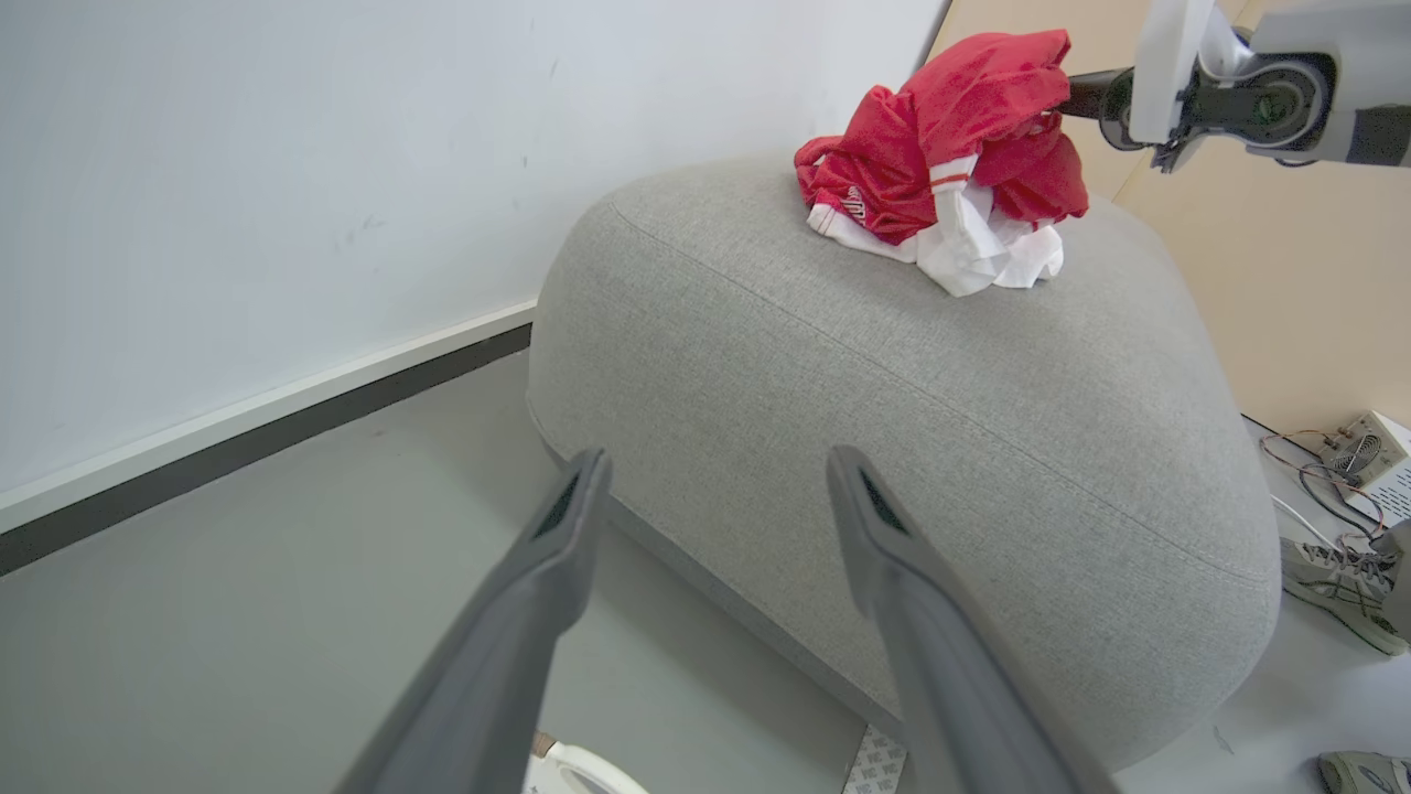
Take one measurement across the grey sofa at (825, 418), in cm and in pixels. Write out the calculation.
Physical size ≈ 54.4 cm
Edge pixels: (529, 349), (1275, 524)
Apparent size = sqrt((1275 - 529)^2 + (524 - 349)^2) = 766 px
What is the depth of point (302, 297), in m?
0.483
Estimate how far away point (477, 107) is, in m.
0.516
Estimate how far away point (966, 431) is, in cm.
31.7
